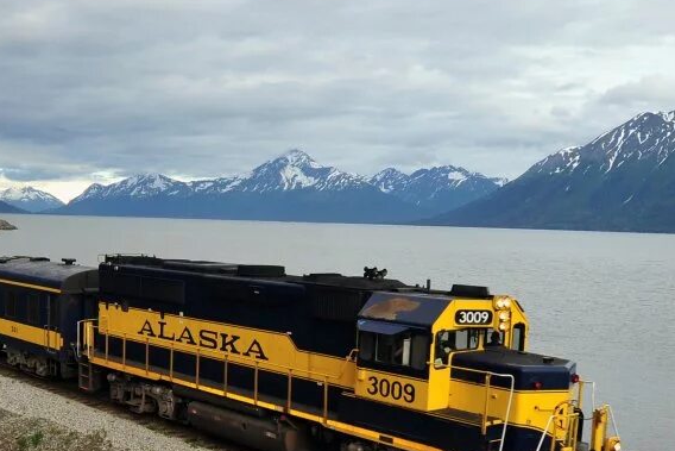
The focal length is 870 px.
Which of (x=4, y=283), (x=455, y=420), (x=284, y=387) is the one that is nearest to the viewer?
(x=455, y=420)

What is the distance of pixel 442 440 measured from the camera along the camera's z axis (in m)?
15.4

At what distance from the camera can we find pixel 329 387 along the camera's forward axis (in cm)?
1745

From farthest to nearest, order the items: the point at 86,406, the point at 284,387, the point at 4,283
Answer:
1. the point at 4,283
2. the point at 86,406
3. the point at 284,387

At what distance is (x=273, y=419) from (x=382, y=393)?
11.3 ft

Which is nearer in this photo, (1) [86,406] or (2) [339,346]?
(2) [339,346]

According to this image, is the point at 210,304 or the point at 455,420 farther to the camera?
the point at 210,304

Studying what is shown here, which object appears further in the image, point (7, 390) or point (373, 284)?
point (7, 390)

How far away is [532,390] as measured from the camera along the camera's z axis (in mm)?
14649

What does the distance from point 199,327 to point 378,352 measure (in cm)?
610

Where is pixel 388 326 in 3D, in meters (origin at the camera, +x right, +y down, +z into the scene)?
(0.91, 1.85, 15.86)

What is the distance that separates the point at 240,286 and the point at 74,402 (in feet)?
23.1

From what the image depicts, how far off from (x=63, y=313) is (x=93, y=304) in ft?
2.97

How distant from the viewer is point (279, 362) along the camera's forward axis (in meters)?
18.5

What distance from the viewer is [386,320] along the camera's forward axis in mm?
15984

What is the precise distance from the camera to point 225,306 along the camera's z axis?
20.1m

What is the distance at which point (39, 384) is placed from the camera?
1003 inches

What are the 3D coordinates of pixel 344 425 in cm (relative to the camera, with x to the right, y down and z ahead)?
(12, 391, 1694)

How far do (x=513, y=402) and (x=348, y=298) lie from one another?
4058 millimetres

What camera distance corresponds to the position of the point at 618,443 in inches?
600

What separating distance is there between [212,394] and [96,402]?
5.27 metres

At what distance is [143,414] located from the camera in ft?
73.9

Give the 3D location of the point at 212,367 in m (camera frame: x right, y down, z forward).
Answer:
(-2.94, 3.32, 20.21)
